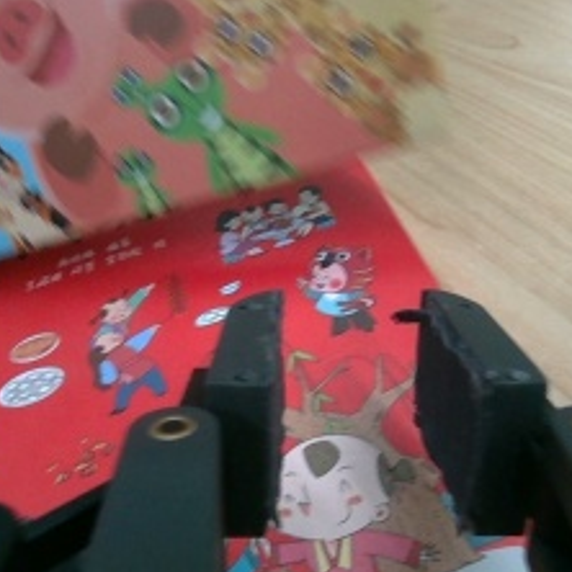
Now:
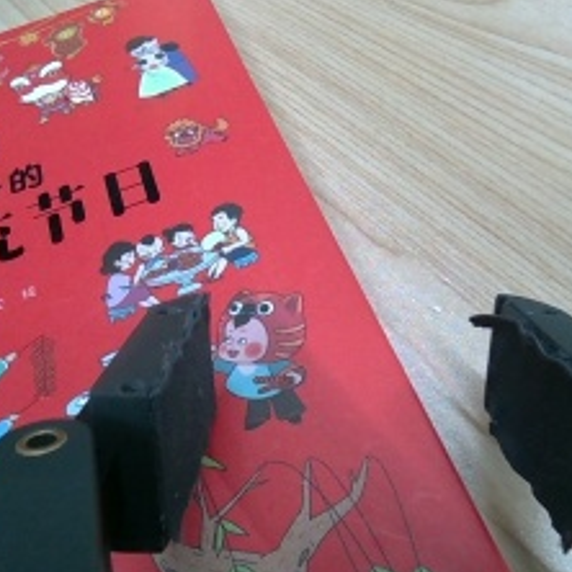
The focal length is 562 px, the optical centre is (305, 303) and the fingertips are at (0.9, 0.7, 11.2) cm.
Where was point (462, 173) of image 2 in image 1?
[488, 171]
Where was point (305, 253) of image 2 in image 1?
[371, 221]
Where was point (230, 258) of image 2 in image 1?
[315, 222]
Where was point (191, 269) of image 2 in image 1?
[285, 229]
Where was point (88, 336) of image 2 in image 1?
[209, 273]
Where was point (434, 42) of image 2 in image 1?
[465, 76]
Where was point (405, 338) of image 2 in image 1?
[447, 283]
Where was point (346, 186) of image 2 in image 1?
[398, 179]
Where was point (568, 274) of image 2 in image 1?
[570, 244]
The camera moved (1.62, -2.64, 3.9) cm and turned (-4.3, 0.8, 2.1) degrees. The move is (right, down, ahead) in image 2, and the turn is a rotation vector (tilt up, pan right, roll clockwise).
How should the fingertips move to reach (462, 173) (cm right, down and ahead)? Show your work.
Match in image 1: (488, 171)
Lens distortion: small
With the camera's turn undone = (488, 171) rotated by (4.3, -0.8, -2.1) degrees = (477, 120)
Disparity in y = 120 - 173 = -53 px
Pixels from centre = 120 - 303 = -183 px
Depth = (focal length × move down - pixels from centre × move ahead) / disparity = (562 × (-2.64) - (-183) × 3.9) / (-53) = (-1483.68 - (-713.7)) / (-53) = -769.98 / (-53) = 14.5 cm
Right of the camera = (x - centre x) × depth / focal length = (462 - 305) × 14.5 / 562 = 4.1 cm
Down from the camera = (y - centre y) × depth / focal length = (173 - 303) × 14.5 / 562 = -3.4 cm
Offset = (right, down, depth) - fingertips = (4.1, -3.4, 14.5) - (0.9, 0.7, 11.2) = (3.2, -4.1, 3.3) cm
Between the fingers? no
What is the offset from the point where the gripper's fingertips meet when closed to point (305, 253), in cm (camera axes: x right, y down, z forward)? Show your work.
Match in image 1: (371, 221)
Lens distortion: small
With the camera's turn undone = (371, 221) rotated by (4.3, -0.8, -2.1) degrees = (360, 175)
Disparity in y = 175 - 253 = -78 px
Pixels from centre = 175 - 303 = -128 px
Depth = (focal length × move down - pixels from centre × move ahead) / disparity = (562 × (-2.64) - (-128) × 3.9) / (-78) = (-1483.68 - (-499.2)) / (-78) = -984.48 / (-78) = 12.6 cm
Right of the camera = (x - centre x) × depth / focal length = (305 - 305) × 12.6 / 562 = 0.0 cm
Down from the camera = (y - centre y) × depth / focal length = (253 - 303) × 12.6 / 562 = -1.1 cm
Offset = (right, down, depth) - fingertips = (0.0, -1.1, 12.6) - (0.9, 0.7, 11.2) = (-0.9, -1.8, 1.4) cm
Between the fingers? no
